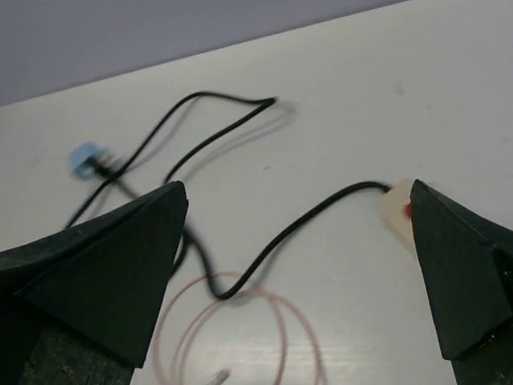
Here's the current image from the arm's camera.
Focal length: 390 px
**Question:** Under 6 inches from my fingertips to the beige power strip?
A. No
B. Yes
**Answer:** A

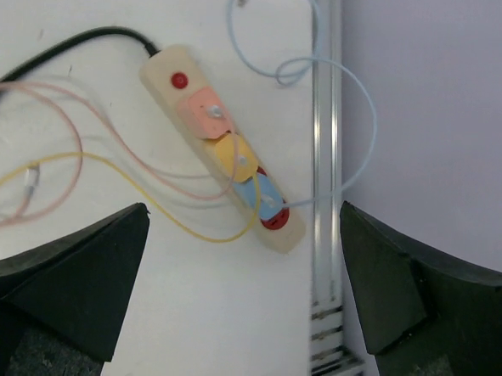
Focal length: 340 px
**Question:** Under 6 inches from my fingertips to the cream power strip?
A. Yes
B. No
**Answer:** B

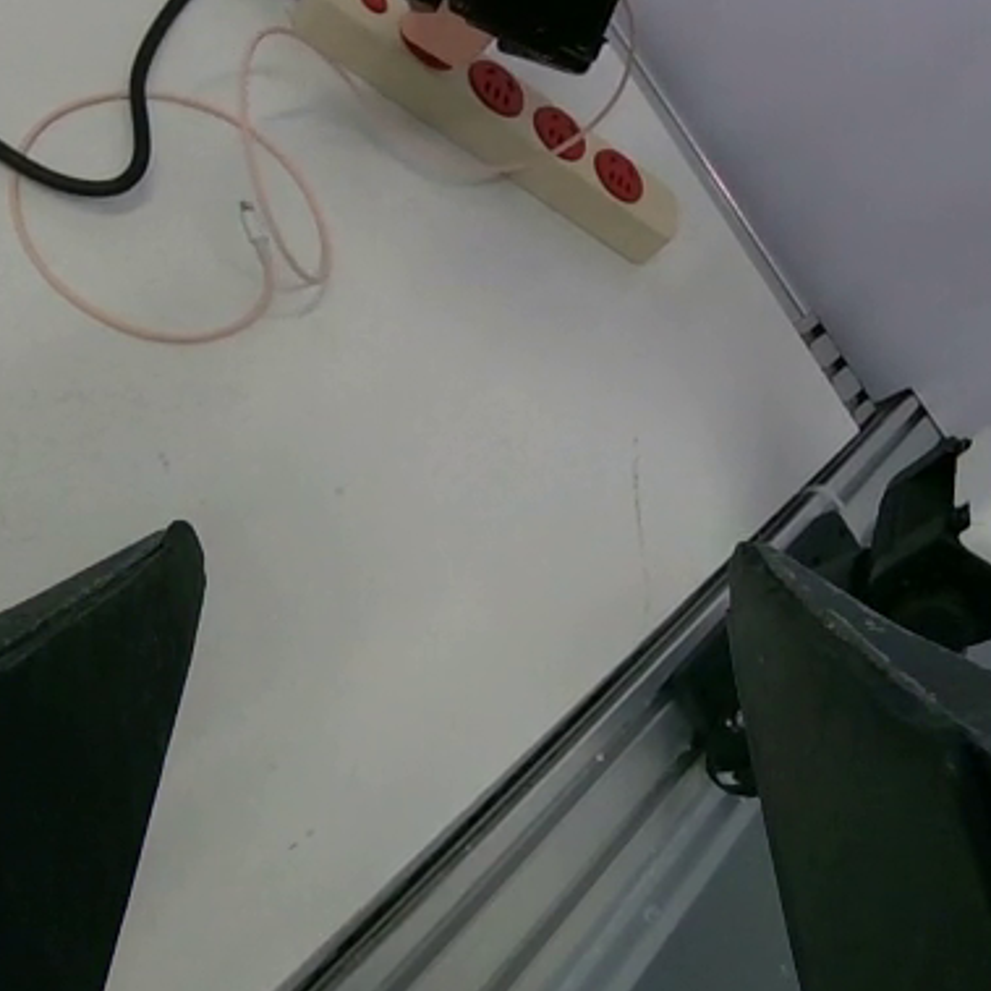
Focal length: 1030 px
**Question:** Under 8 inches from my fingertips to the beige power strip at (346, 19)?
A. Yes
B. No
**Answer:** B

